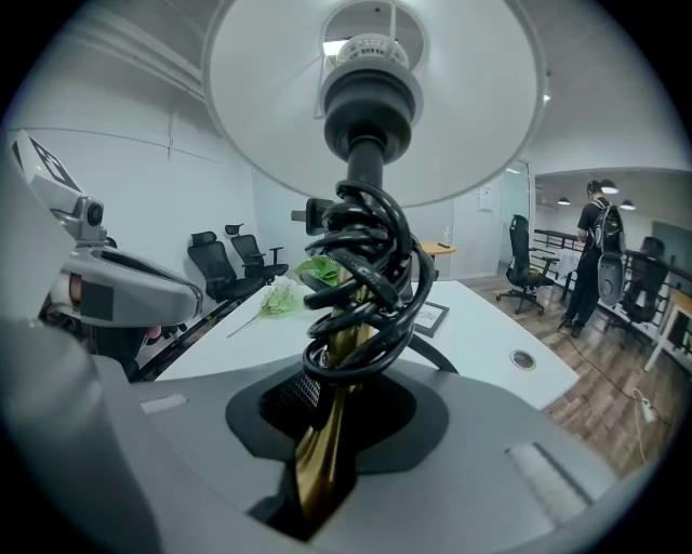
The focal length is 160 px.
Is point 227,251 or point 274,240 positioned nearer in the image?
point 227,251

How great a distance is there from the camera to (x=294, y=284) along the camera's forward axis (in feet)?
1.675

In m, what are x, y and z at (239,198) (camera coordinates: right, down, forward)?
(-1.647, -1.147, 2.135)

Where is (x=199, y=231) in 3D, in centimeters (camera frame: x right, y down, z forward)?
(-176.8, -50.3, 154.6)

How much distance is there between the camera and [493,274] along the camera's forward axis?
245.6cm

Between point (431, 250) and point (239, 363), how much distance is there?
1628 mm

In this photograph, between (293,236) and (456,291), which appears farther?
(293,236)

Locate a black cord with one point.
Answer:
(363,276)

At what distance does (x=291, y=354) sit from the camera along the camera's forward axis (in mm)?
318

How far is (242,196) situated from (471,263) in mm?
3955

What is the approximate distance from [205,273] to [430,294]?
202.2cm

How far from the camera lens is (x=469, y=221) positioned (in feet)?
7.216

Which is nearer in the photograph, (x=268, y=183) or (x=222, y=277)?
(x=222, y=277)

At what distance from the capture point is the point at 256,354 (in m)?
0.312

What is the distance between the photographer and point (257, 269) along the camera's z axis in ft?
6.793

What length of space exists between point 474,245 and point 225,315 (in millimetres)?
3846

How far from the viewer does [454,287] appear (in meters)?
0.587

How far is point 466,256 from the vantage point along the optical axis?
7.834 ft
